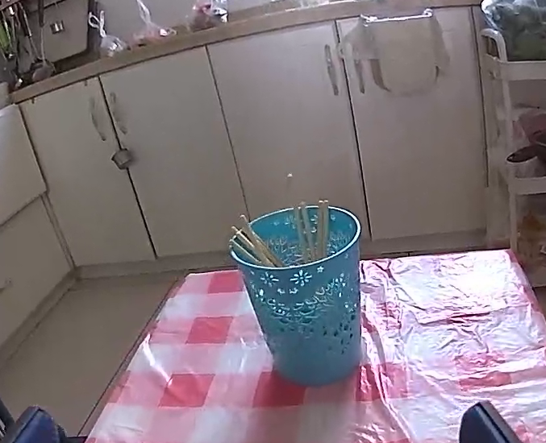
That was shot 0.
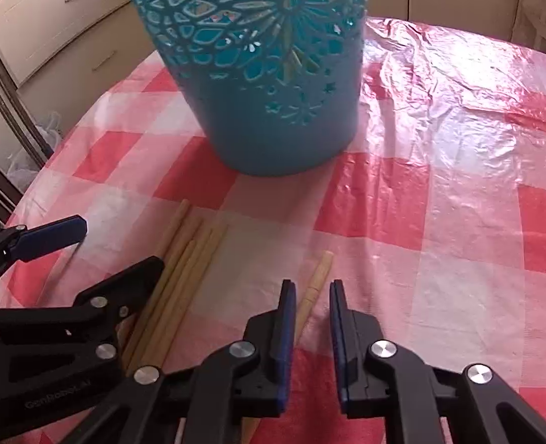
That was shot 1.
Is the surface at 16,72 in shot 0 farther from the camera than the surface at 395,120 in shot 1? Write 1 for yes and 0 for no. 1
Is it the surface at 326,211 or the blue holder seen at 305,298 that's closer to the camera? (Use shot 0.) blue holder seen at 305,298
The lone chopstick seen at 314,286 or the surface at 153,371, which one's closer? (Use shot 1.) surface at 153,371
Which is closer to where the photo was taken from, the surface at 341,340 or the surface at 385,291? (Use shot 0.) surface at 341,340
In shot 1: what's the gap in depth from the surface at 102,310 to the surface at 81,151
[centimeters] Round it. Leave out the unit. 14
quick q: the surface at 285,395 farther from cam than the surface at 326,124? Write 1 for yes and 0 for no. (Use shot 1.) 0
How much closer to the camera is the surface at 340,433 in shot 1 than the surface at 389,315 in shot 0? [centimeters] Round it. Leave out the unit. 50
